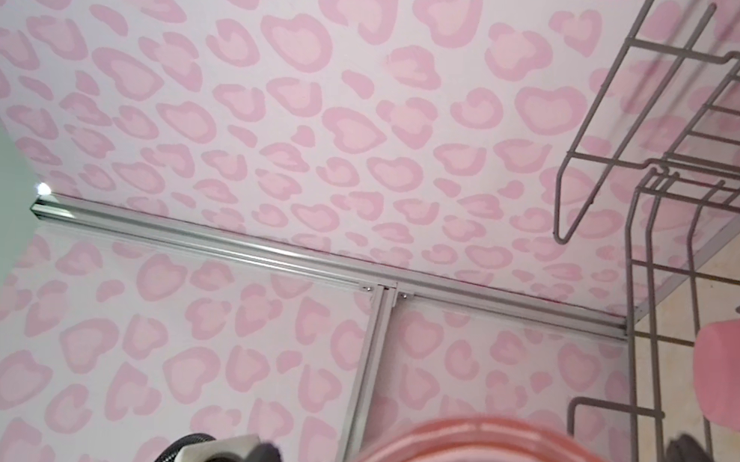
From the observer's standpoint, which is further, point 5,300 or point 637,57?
point 5,300

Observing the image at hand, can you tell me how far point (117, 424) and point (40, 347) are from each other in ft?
0.525

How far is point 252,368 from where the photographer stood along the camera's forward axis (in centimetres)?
80.4

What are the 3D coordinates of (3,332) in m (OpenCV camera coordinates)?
(-0.500, 0.127, 0.835)

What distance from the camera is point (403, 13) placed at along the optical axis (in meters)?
0.453

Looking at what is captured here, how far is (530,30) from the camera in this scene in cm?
42.2

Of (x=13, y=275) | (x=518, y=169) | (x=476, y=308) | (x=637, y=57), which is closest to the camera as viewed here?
(x=637, y=57)

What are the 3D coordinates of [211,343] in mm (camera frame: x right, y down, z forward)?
(-222, 152, 820)

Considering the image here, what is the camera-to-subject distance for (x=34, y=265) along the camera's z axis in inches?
34.67

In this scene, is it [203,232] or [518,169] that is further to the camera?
[203,232]

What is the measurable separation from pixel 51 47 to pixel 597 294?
2.564ft

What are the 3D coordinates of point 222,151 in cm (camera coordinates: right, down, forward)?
(-18.5, -10.2, 70.6)

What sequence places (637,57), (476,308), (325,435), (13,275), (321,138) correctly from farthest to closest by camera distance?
(13,275), (476,308), (325,435), (321,138), (637,57)

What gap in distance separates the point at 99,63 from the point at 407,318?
0.524m

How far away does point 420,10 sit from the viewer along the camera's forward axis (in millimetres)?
445

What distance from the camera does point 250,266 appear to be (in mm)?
875

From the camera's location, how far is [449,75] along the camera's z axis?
49.2 cm

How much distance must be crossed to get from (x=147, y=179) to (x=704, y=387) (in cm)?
75.7

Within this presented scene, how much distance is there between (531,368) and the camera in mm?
792

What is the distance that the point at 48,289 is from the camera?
0.863m

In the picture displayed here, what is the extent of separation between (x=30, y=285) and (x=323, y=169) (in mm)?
495

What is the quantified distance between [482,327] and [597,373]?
7.83 inches
